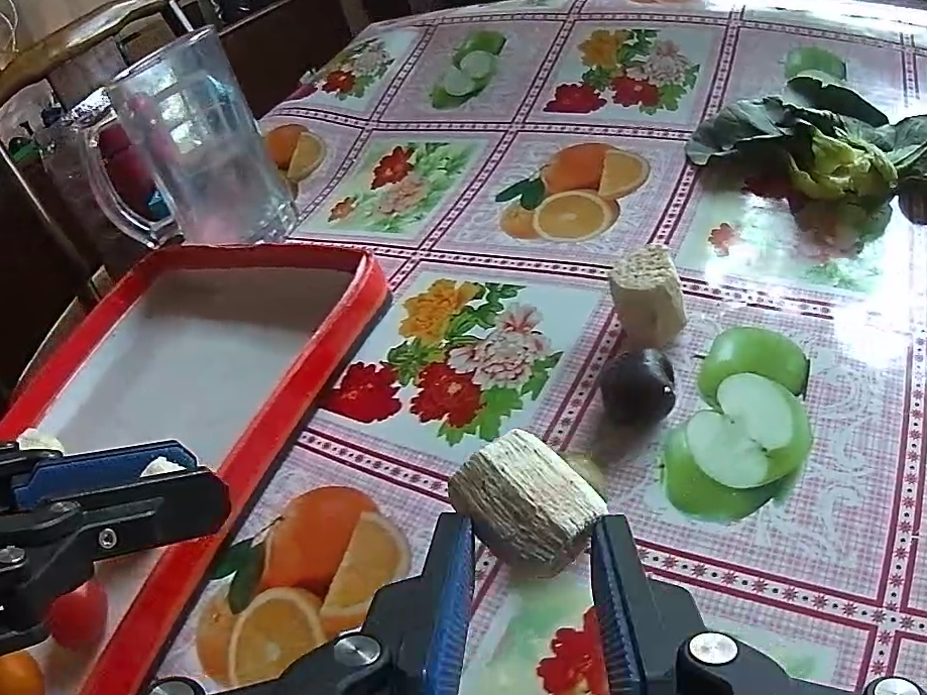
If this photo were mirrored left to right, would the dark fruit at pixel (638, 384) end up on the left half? Yes.
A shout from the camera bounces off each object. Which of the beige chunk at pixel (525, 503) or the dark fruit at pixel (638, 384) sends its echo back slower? The dark fruit.
